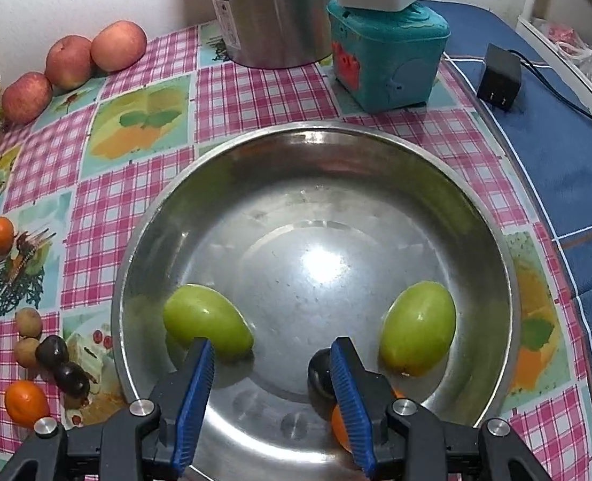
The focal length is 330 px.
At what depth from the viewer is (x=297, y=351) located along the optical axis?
0.604 feet

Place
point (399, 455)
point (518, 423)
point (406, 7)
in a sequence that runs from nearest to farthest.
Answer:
1. point (399, 455)
2. point (518, 423)
3. point (406, 7)

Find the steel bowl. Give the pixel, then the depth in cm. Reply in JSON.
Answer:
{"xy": [314, 173], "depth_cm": 22.6}

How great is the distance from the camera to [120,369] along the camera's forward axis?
152 millimetres

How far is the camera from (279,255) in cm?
21.2

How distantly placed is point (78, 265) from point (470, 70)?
427 millimetres

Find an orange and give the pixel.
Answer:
(341, 424)

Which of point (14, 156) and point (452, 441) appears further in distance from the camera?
point (14, 156)

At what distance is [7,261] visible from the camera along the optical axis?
0.758 feet

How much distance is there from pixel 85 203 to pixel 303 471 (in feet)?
0.884

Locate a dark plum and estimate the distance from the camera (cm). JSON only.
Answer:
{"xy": [320, 371], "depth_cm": 15.9}

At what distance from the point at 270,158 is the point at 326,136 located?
4.1cm

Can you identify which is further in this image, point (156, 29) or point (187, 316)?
point (156, 29)

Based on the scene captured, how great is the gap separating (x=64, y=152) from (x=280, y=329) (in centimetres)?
29.4

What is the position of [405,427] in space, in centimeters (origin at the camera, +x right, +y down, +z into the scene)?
(2.8, 4.4, 6.7)

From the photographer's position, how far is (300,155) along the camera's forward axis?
222 millimetres

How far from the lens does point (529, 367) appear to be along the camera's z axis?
16.2 cm

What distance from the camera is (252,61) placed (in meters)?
0.297

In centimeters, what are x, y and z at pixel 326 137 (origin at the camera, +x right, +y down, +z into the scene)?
(2.1, -7.0, 21.5)

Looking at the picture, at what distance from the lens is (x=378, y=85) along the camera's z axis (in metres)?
0.231
